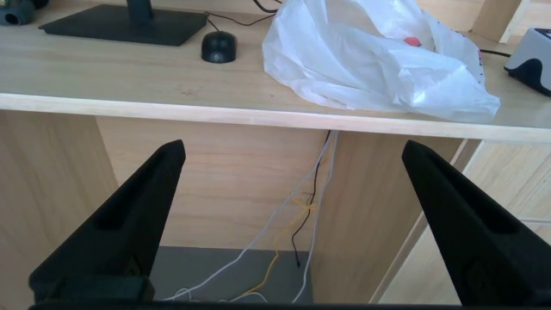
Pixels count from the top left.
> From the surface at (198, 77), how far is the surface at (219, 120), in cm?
9.0 centimetres
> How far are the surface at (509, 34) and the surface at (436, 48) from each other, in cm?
37.4 centimetres
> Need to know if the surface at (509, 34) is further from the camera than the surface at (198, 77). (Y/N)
Y
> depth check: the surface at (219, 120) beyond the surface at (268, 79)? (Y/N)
N
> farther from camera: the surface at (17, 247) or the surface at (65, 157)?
the surface at (65, 157)
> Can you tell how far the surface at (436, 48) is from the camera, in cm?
38.4 centimetres
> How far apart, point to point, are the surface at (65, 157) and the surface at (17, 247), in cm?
22.1 centimetres
